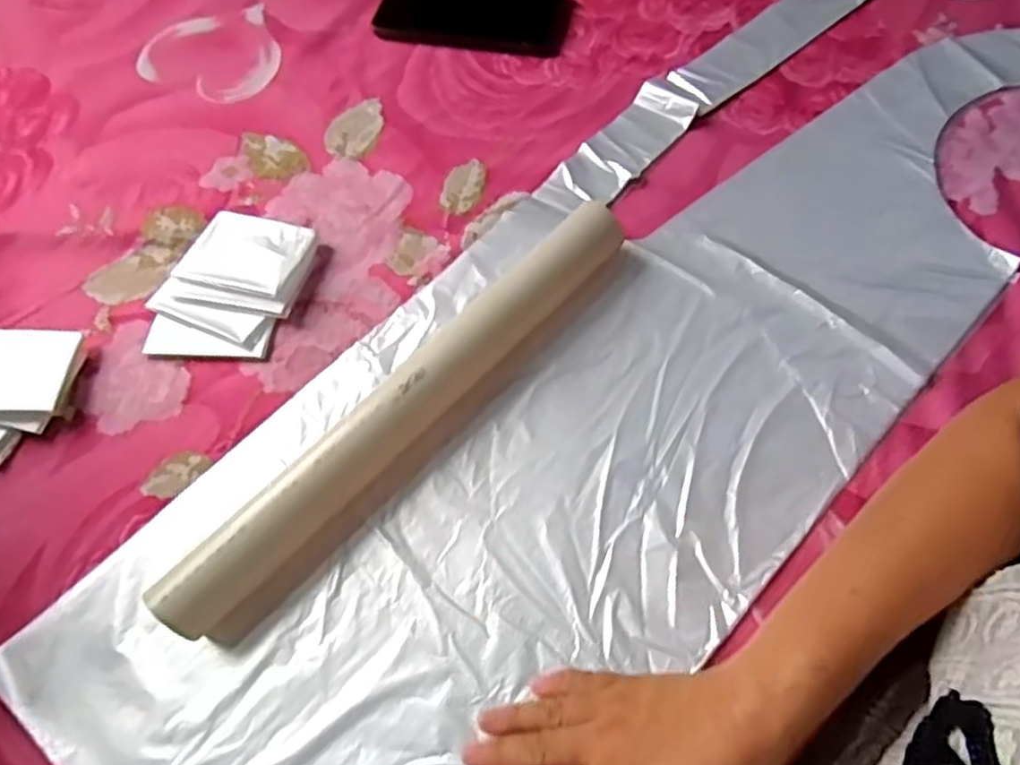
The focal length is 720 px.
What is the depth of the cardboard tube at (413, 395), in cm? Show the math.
Endpoints: (176, 632), (623, 233)
Real span ≈ 37.8 cm
Span in the image = √((623 - 176)² + (632 - 233)²) = 599 px
Distance = focal length × real span / span in the image = 720 × 37.8 / 599 = 45.4 cm
